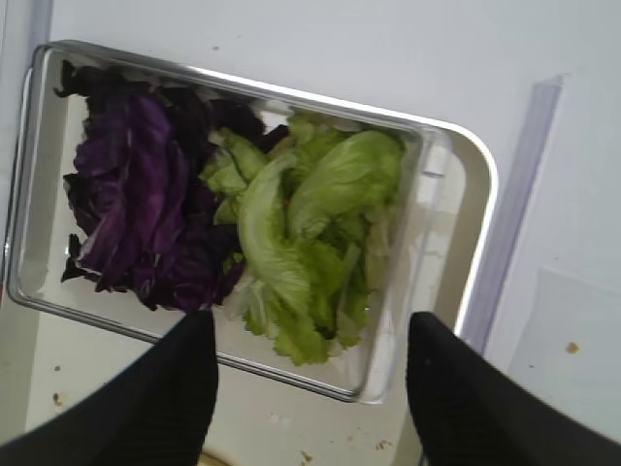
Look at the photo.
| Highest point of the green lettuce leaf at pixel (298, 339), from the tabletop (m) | 0.039 |
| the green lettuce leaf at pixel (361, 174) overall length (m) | 0.063 |
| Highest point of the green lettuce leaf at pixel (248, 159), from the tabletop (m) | 0.034 |
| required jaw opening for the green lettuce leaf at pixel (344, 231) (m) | 0.019 |
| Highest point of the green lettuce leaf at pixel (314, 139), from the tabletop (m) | 0.028 |
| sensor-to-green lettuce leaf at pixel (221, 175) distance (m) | 0.242 |
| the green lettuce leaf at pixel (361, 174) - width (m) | 0.034 |
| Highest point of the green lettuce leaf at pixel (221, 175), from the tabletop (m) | 0.033 |
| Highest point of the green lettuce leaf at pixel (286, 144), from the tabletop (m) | 0.019 |
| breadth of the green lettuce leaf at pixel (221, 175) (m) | 0.023 |
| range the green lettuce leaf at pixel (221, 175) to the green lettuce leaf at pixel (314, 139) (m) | 0.052 |
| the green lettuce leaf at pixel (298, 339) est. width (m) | 0.026 |
